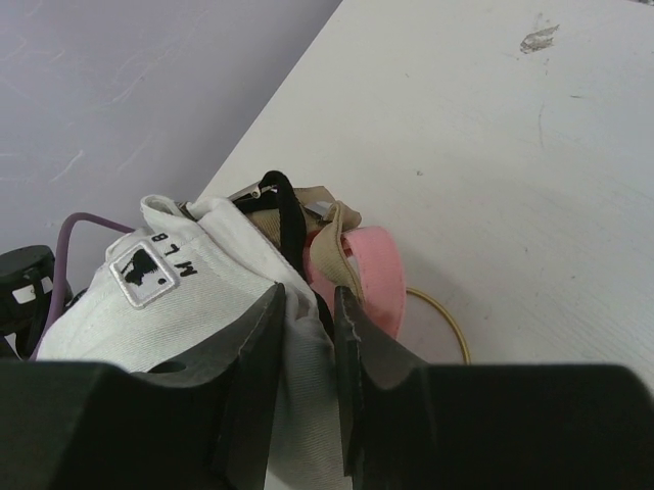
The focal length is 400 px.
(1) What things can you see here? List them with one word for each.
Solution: gripper, cap, patch, straps, surface
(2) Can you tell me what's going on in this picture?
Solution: A black gripper is closed on a pale fabric item that looks like a cap, with pink, beige, black and purple items around it on a white surface.
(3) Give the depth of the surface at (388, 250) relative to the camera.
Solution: 0.153 meters
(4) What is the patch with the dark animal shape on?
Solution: On the pale fabric item
